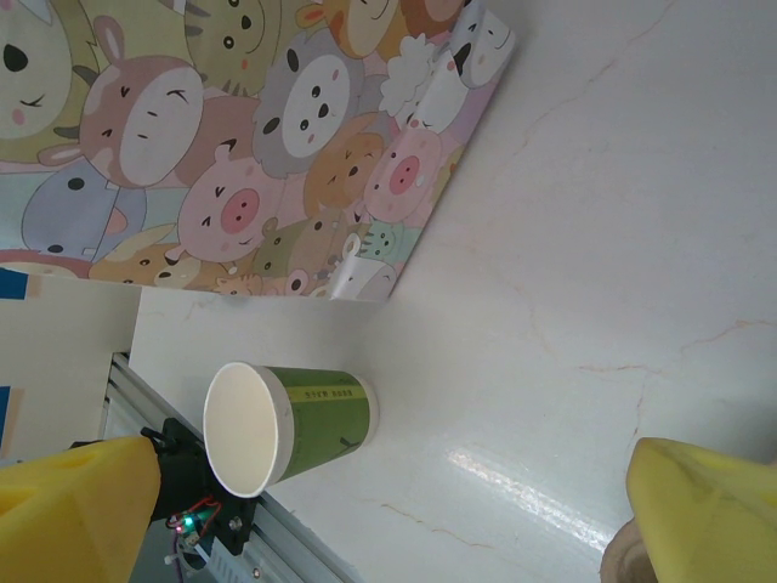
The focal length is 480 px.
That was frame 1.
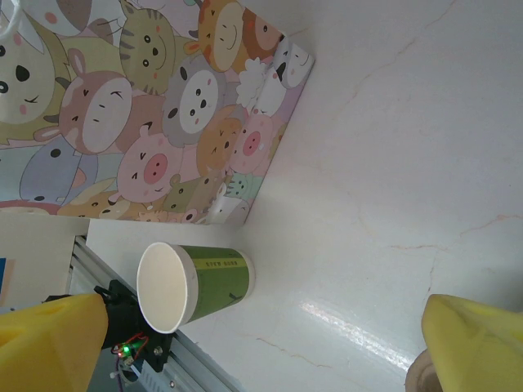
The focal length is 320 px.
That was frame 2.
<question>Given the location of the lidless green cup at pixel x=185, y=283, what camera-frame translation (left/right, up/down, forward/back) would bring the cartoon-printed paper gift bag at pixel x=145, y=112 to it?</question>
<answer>1.2 centimetres right; 13.7 centimetres down; 6.8 centimetres forward</answer>
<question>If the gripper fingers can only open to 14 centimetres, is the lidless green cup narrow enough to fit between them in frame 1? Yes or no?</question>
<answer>Yes</answer>
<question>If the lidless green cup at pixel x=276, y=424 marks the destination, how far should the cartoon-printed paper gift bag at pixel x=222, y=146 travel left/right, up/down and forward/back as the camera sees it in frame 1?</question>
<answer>0.7 centimetres right; 14.7 centimetres down; 7.4 centimetres forward</answer>
